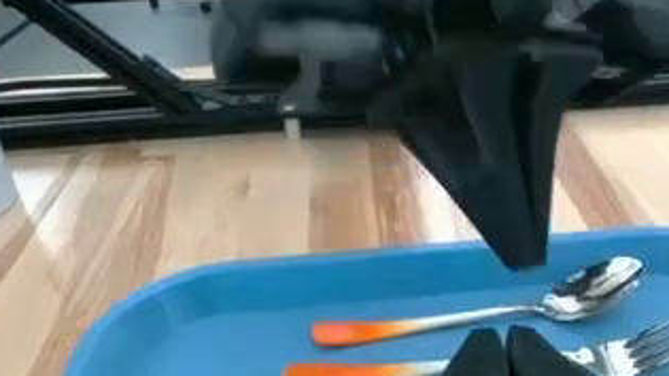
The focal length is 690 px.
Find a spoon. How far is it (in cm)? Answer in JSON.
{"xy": [602, 283], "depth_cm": 35.5}
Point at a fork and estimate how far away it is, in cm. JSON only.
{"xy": [616, 360], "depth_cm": 32.0}
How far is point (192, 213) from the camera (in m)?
0.444
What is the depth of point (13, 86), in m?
0.602
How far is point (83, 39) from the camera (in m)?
0.499
